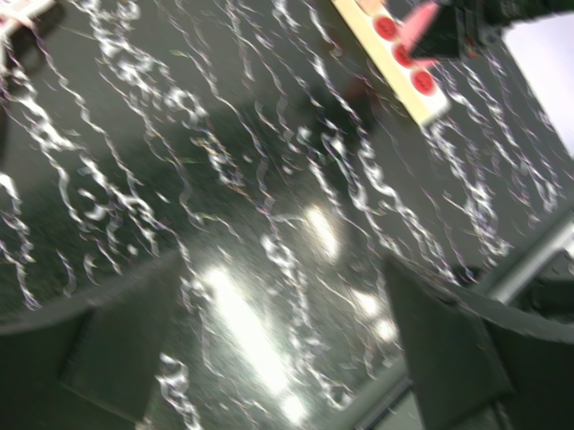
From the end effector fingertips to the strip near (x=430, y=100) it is 42.1cm.
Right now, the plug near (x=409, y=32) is 41.6cm from the gripper tips.
